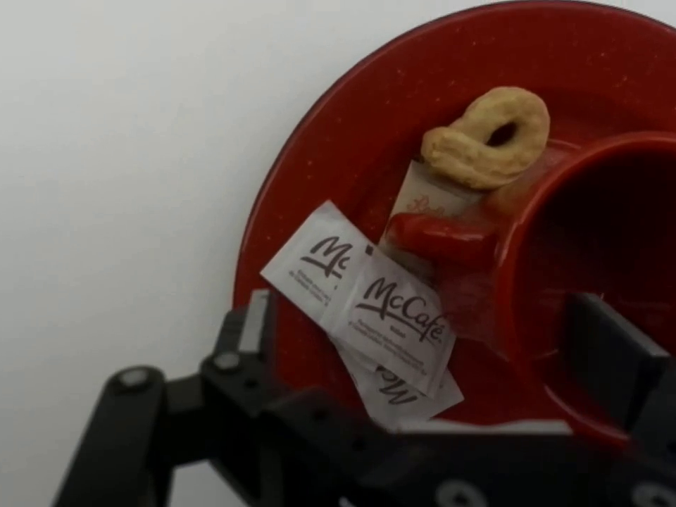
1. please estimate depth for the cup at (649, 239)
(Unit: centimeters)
20.5
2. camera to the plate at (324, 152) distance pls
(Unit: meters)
0.207
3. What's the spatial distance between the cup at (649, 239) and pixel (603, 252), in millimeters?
23
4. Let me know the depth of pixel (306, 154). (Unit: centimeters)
20.5
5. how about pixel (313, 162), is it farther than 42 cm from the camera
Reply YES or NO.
NO
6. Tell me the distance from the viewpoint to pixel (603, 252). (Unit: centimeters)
22.6
